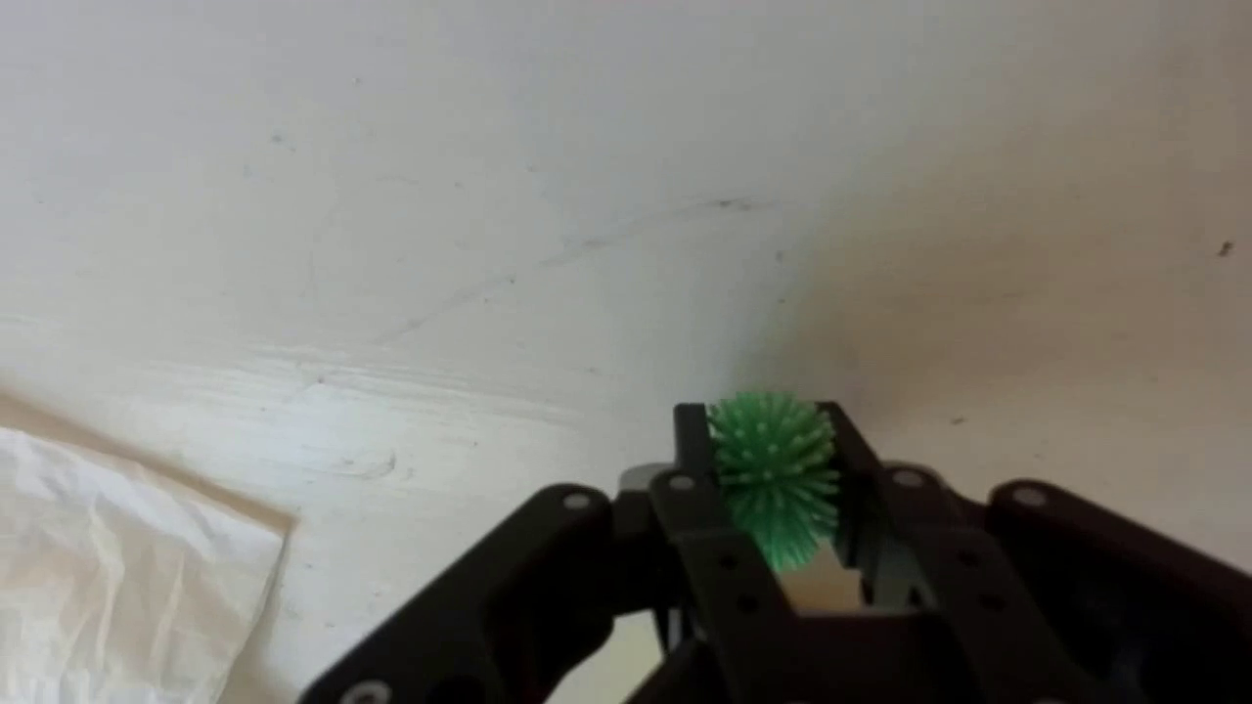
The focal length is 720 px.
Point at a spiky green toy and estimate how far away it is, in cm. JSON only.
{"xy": [776, 490], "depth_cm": 14.8}
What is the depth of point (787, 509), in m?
0.15
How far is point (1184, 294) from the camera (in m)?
0.17
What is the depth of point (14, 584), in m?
0.20
